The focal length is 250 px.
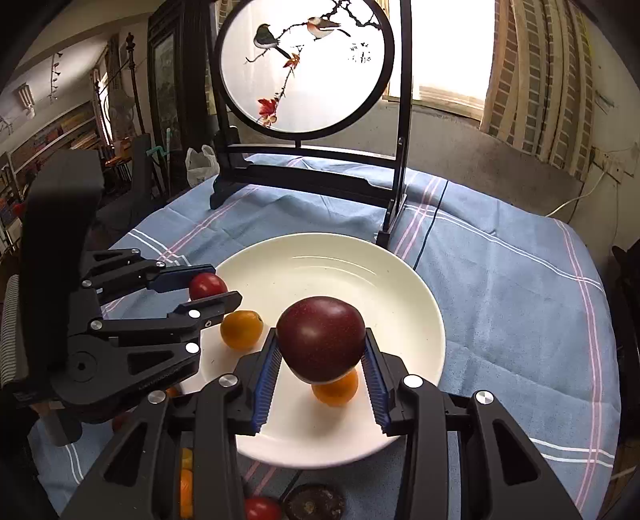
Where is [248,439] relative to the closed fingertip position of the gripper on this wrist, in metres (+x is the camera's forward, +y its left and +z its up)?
(0.021, 0.057, -0.091)

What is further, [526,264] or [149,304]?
[526,264]

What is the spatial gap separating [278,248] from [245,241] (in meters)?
0.09

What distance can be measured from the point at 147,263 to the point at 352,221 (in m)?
0.31

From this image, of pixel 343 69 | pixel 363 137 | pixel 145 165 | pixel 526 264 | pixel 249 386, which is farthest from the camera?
pixel 145 165

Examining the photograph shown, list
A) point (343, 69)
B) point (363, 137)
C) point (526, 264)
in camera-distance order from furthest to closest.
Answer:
point (363, 137) → point (526, 264) → point (343, 69)

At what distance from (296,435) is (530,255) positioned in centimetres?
43.9

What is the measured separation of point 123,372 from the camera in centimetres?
7.4

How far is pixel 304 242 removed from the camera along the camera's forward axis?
1.002 feet

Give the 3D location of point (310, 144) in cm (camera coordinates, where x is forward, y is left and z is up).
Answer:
(111.2, 5.6, 63.7)

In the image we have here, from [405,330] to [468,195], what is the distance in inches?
15.21

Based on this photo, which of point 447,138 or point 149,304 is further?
point 447,138

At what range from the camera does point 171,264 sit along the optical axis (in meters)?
0.31

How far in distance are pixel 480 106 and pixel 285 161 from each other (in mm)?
768

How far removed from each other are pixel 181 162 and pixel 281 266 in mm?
1520

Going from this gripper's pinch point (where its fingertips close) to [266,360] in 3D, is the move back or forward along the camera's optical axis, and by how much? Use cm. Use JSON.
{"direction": "back", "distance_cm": 4.3}

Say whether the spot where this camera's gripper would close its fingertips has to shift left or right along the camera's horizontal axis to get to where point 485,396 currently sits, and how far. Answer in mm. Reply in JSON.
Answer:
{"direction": "right", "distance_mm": 51}

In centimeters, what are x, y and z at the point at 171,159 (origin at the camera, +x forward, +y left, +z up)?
(136.7, 106.3, 79.4)

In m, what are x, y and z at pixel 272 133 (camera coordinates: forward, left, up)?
(0.361, 0.083, 0.233)

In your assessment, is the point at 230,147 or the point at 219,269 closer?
the point at 219,269

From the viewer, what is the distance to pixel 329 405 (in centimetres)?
18.5

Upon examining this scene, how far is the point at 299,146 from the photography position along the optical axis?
0.37m

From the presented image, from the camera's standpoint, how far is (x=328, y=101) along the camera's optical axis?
0.30 meters

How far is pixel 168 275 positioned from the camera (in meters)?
0.15

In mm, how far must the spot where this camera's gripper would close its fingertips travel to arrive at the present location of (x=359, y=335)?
32

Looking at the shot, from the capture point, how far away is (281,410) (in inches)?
7.24

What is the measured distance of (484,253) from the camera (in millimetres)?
322
